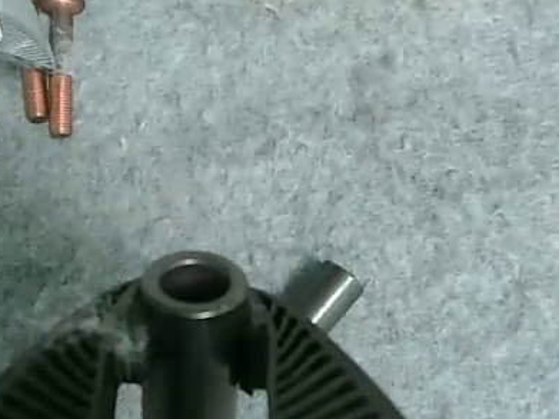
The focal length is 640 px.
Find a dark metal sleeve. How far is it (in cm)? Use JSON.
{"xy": [195, 291], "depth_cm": 12.3}
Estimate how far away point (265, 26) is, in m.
0.288
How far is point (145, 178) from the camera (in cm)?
26.5
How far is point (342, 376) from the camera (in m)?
0.100
